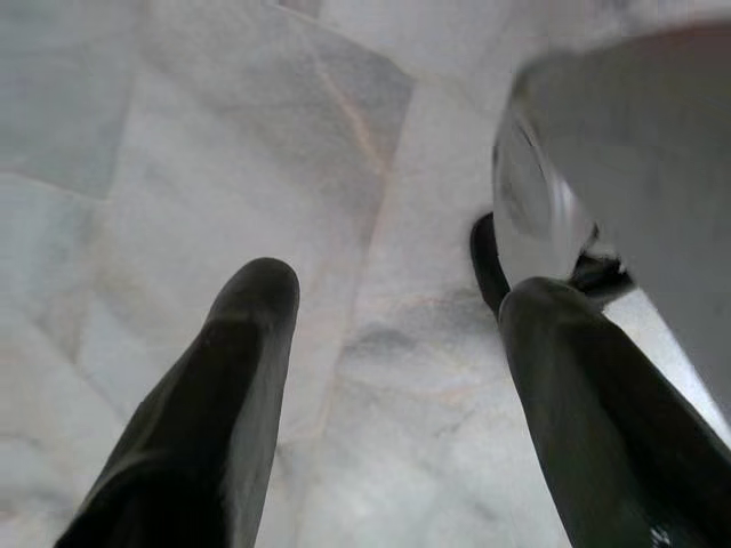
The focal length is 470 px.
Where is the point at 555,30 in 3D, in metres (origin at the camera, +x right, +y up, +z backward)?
(0.207, 0.277, -0.513)

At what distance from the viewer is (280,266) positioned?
0.331 feet

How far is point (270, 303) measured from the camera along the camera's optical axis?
0.273 ft

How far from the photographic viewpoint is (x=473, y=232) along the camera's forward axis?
0.548 metres

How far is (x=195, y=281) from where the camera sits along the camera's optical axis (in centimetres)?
59.9

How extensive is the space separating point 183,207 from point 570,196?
1.720 ft

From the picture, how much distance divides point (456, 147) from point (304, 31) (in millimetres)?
228

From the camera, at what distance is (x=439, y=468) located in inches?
23.42

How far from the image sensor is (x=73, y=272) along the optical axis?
0.614m

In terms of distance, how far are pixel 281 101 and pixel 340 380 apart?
35.5 centimetres

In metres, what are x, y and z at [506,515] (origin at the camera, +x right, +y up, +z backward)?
(0.174, -0.308, -0.594)

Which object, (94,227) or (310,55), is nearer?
(310,55)

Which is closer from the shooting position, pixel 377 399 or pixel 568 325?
pixel 568 325

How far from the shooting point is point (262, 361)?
6.8 cm

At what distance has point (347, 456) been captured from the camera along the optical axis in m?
0.604

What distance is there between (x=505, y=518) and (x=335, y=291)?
366 millimetres

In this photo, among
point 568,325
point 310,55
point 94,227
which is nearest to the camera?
point 568,325

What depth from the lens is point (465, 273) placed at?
1.837 feet

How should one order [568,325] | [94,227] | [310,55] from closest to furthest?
1. [568,325]
2. [310,55]
3. [94,227]

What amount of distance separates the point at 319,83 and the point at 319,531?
58.0cm

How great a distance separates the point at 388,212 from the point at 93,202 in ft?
1.272

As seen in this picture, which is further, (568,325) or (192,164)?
(192,164)

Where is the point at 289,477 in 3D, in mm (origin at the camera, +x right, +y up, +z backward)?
(-109, -268, -616)
